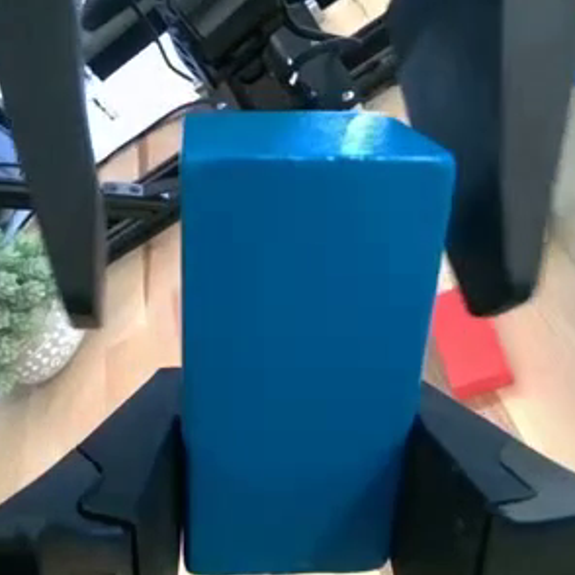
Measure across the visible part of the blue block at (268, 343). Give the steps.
True size ≈ 2.9 cm
Edges: (184, 343), (423, 343)
Apparent size = 423 - 184 = 239 px
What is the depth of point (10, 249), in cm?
50.4
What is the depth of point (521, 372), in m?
0.33
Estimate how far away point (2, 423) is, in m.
0.57
